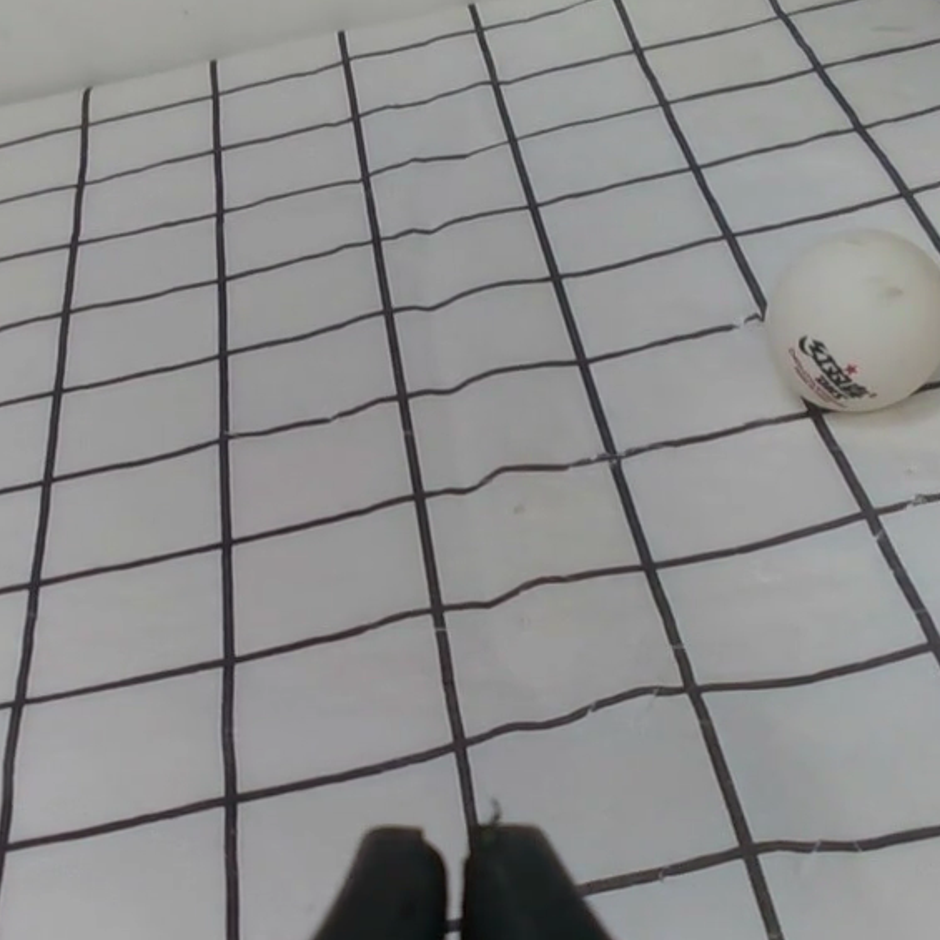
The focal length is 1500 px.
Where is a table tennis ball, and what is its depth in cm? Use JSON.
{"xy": [859, 308], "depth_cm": 31.9}
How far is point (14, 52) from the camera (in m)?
0.538
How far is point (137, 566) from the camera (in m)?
0.349
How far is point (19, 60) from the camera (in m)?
0.540
